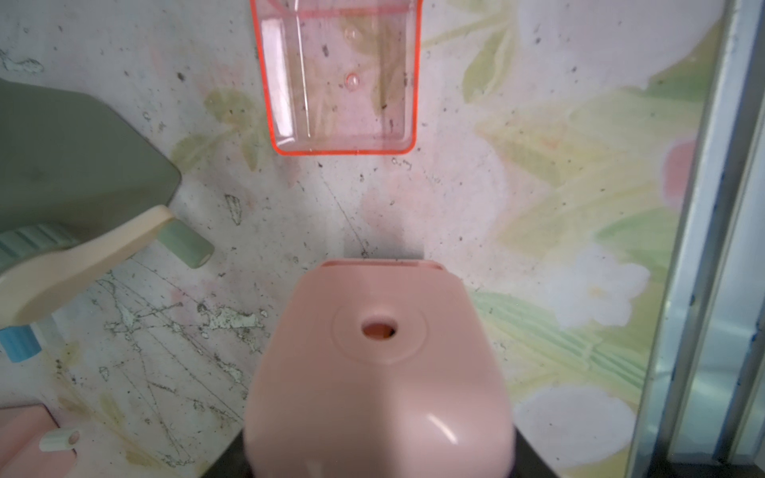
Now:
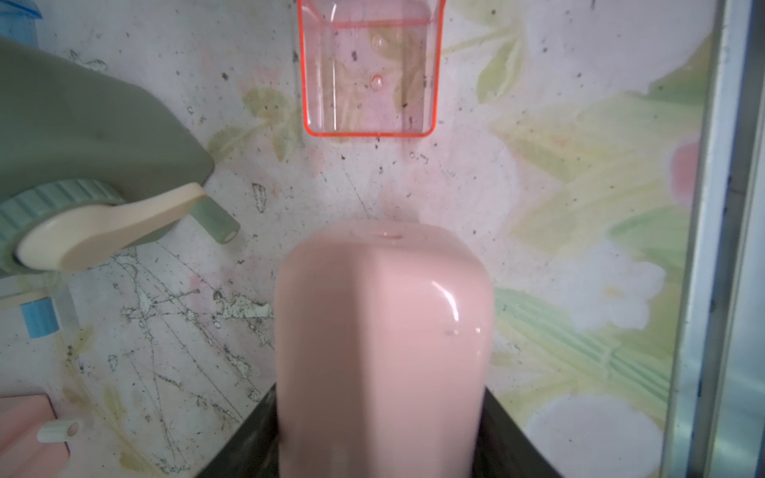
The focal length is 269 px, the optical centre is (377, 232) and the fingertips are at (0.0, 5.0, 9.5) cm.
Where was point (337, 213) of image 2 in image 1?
[318, 224]
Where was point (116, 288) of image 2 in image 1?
[96, 304]
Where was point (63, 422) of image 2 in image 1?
[63, 432]
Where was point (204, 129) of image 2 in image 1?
[165, 137]
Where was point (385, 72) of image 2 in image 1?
[360, 69]
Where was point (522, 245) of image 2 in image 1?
[509, 250]
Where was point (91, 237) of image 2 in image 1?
[46, 290]
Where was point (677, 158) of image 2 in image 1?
[671, 159]
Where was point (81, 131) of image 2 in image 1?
[12, 175]
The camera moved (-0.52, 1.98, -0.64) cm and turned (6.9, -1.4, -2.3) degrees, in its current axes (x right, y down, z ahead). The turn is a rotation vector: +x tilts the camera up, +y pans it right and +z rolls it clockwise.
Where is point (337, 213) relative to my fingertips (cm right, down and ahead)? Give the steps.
Same point in image 1: (318, 224)
Lens distortion: small
Corrected for the turn = (318, 224) rotated by (-6.9, 1.4, 2.3) degrees = (324, 254)
Shift in y = 254 − 213 = 41 px
Pixels from centre = 254 − 232 = 22 px
Depth = (focal length × move down − pixels from centre × move ahead) / shift = (269 × 1.98 − 22 × (-0.64)) / 41 = (532.62 − (-14.08)) / 41 = 546.7 / 41 = 13.3 cm
Right of the camera = (x − centre x) × depth / focal length = (337 − 377) × 13.3 / 269 = -2.0 cm
Down from the camera = (y − centre y) × depth / focal length = (213 − 232) × 13.3 / 269 = -0.9 cm
From the fingertips = (right, down, depth) − fingertips = (-2.0, -0.9, 13.3) − (0.0, 5.0, 9.5) = (-2.0, -5.9, 3.8) cm
Between the fingers? no
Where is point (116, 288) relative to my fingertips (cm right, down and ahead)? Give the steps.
Same point in image 1: (96, 304)
Lens distortion: small
Corrected for the turn = (96, 304) rotated by (-6.9, 1.4, 2.3) degrees = (96, 326)
Shift in y = 326 − 288 = 38 px
Pixels from centre = 326 − 232 = 94 px
Depth = (focal length × move down − pixels from centre × move ahead) / shift = (269 × 1.98 − 94 × (-0.64)) / 38 = (532.62 − (-60.16)) / 38 = 592.78 / 38 = 15.6 cm
Right of the camera ≈ -15.2 cm
Down from the camera ≈ 3.1 cm
From the fingertips = (right, down, depth) − fingertips = (-15.2, 3.1, 15.6) − (0.0, 5.0, 9.5) = (-15.2, -1.9, 6.1) cm
Between the fingers? no
